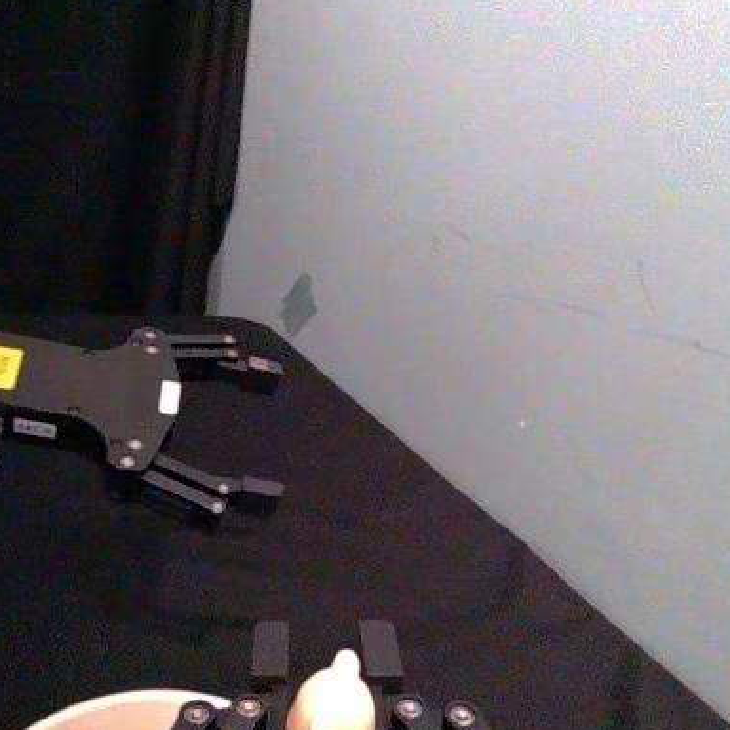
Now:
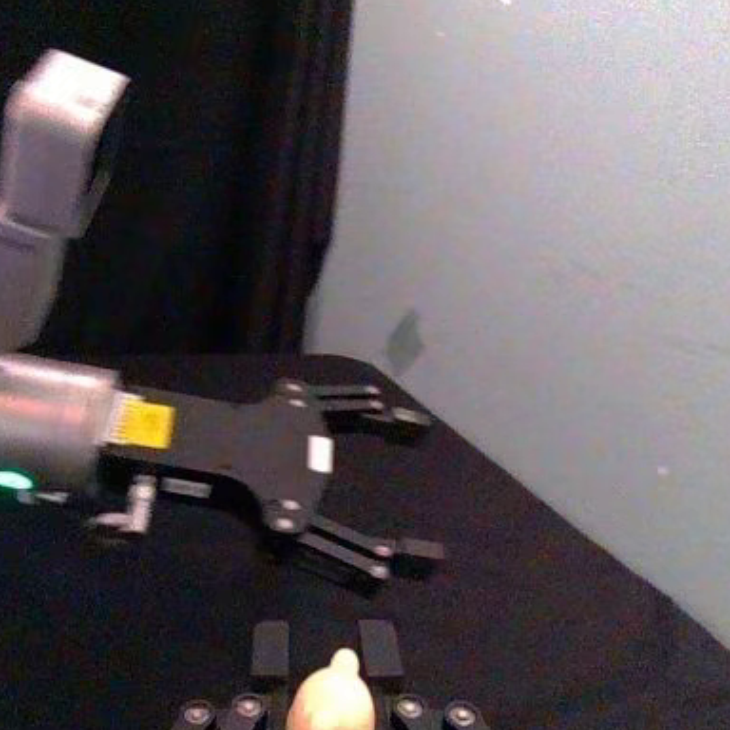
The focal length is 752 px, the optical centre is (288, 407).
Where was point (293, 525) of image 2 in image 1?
[135, 463]
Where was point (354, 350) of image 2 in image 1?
[253, 313]
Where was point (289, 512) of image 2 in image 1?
[133, 451]
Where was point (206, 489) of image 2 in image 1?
[52, 429]
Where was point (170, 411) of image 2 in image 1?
[20, 354]
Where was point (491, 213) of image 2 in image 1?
[376, 178]
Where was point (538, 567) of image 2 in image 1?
[405, 514]
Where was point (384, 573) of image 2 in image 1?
[222, 509]
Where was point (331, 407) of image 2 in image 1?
[186, 355]
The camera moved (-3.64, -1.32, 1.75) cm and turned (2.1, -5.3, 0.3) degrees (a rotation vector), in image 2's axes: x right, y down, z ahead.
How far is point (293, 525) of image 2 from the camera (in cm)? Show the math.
Same point in image 1: (135, 463)
Lens distortion: small
With the camera's turn undone = (135, 463) rotated by (-2.1, 5.3, -0.3) degrees = (206, 490)
Disparity in x = 206 - 293 = -87 px
Pixels from centre = 206 - 288 = -82 px
Depth = (focal length · move right - pixels from centre · move ahead) / disparity = (752 · (-3.64) - (-82) · 1.75) / (-87) = (-2737.28 - (-143.5)) / (-87) = -2593.78 / (-87) = 29.8 cm
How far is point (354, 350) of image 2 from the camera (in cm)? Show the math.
Same point in image 1: (253, 313)
Lens distortion: small
With the camera's turn undone = (253, 313) rotated by (-2.1, 5.3, -0.3) degrees = (322, 341)
Disparity in x = 322 - 354 = -32 px
Pixels from centre = 322 - 288 = 34 px
Depth = (focal length · move right - pixels from centre · move ahead) / disparity = (752 · (-3.64) - 34 · 1.75) / (-32) = (-2737.28 - 59.5) / (-32) = -2796.78 / (-32) = 87.4 cm
